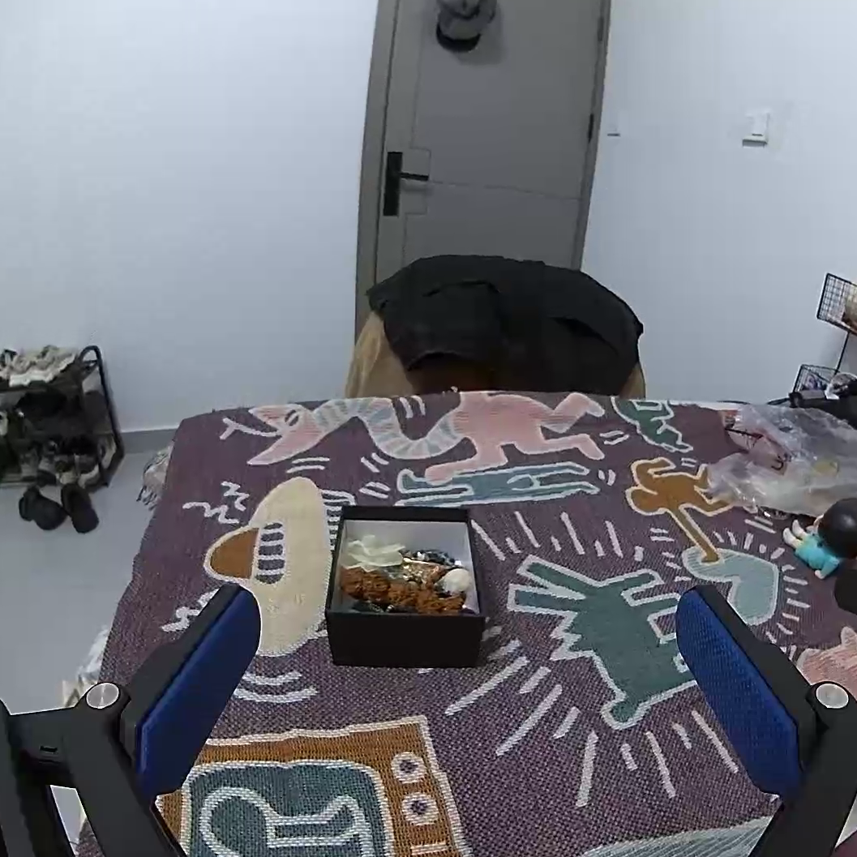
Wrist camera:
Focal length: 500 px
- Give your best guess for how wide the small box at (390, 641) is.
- about 0.107 metres
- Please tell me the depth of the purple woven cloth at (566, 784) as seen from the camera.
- about 0.253 metres
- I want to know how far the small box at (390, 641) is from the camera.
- about 0.310 metres
